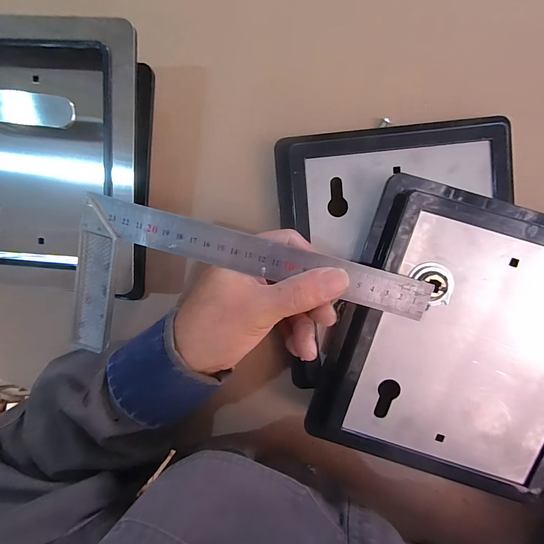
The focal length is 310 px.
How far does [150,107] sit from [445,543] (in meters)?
0.49

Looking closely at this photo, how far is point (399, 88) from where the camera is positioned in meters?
0.64

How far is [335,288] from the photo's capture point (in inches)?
8.26

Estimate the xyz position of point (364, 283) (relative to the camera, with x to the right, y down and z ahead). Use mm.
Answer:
(64, 8, 219)

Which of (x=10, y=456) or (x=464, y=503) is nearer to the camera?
(x=10, y=456)

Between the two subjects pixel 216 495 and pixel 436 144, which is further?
pixel 436 144

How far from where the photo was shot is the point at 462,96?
56.7 cm

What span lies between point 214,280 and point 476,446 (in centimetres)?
23.6

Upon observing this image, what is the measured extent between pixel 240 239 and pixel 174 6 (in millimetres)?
588

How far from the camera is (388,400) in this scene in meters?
0.24

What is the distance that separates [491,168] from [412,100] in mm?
487

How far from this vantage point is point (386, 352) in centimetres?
23.2

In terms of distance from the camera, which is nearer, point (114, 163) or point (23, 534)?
point (23, 534)

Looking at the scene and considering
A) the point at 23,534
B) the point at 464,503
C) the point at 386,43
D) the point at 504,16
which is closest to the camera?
the point at 23,534

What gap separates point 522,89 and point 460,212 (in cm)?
45.1

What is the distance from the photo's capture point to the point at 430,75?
0.60m

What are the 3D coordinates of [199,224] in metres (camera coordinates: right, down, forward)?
(-0.050, -0.033, 0.217)

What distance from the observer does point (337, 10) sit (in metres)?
0.61

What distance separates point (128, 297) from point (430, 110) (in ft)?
2.11

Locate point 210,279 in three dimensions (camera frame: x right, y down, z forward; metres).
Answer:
(-0.043, 0.005, 0.218)

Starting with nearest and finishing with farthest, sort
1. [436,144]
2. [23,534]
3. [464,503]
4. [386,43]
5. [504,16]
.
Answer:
[23,534]
[436,144]
[464,503]
[504,16]
[386,43]

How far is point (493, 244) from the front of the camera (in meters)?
0.22

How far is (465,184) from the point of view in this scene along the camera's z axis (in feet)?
0.82
